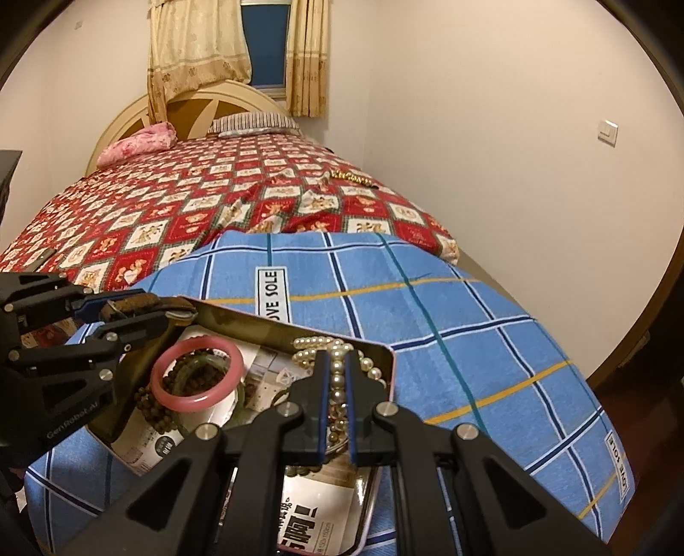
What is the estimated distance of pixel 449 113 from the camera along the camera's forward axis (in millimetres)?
1137

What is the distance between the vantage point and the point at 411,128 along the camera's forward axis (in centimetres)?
149.4

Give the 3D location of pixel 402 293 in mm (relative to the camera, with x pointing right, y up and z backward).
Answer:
(77, -2, -284)

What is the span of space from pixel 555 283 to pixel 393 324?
1064 millimetres

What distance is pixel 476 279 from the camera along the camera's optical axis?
0.310 meters

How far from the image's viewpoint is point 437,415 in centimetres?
18.1

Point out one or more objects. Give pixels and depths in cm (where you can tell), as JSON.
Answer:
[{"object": "pink bangle", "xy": [197, 372]}, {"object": "pearl necklace", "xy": [329, 347]}, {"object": "blue plaid cloth", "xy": [449, 321], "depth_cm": 25.3}, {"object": "red patterned bedspread", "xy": [214, 201], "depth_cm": 47.3}]

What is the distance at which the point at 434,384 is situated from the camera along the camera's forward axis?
0.203 m

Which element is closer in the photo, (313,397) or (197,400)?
(313,397)

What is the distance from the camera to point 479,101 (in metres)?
0.921

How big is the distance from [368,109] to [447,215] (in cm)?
132.8

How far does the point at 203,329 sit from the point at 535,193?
1258 mm

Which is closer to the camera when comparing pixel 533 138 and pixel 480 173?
pixel 533 138

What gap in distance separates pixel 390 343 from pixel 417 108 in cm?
178.2

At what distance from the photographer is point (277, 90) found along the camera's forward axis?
163.6cm

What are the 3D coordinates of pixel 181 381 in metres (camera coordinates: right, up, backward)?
(-0.117, -0.069, -0.168)

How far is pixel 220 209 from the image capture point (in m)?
0.426

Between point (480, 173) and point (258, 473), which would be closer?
point (258, 473)
